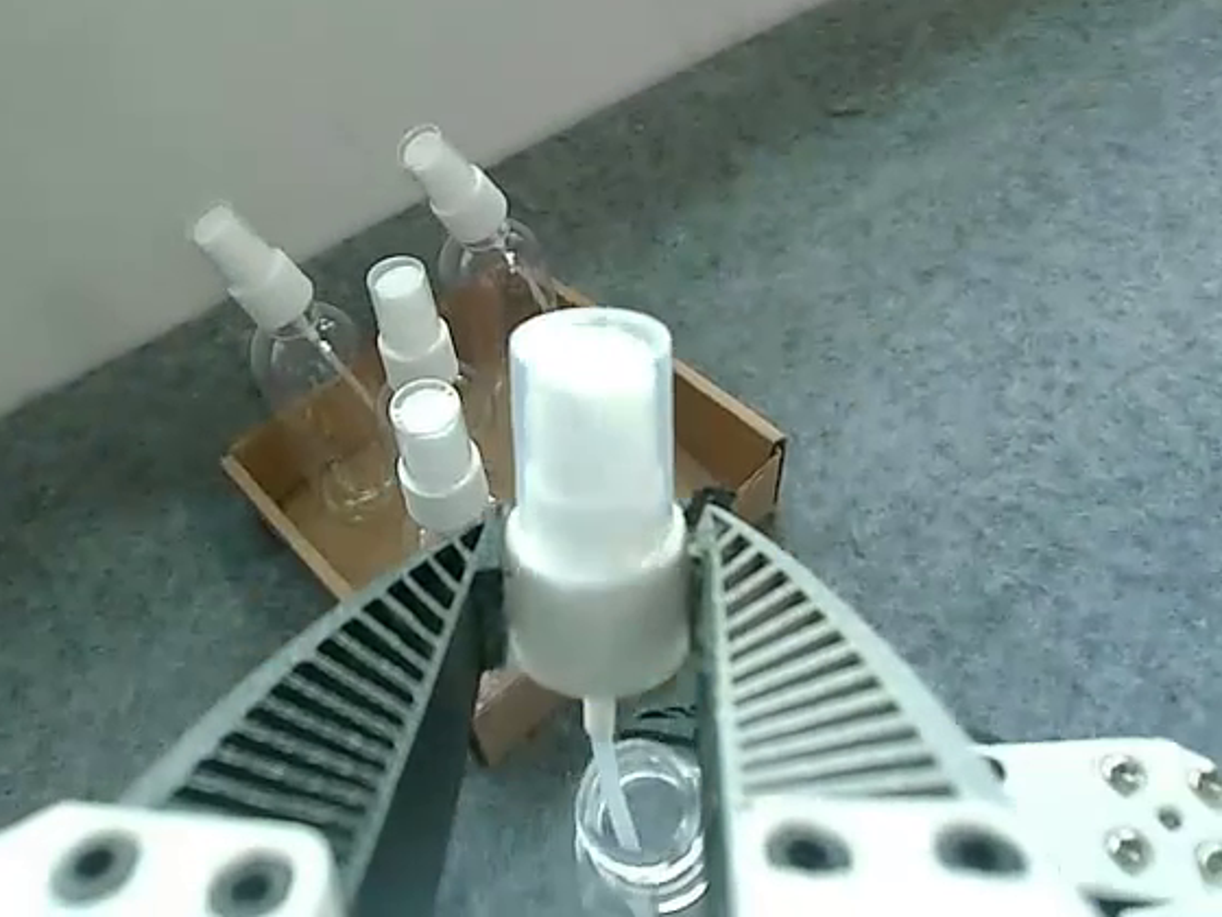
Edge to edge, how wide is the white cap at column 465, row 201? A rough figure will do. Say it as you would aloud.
two centimetres
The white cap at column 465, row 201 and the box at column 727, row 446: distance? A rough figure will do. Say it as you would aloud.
fourteen centimetres
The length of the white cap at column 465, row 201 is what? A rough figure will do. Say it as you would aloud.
four centimetres
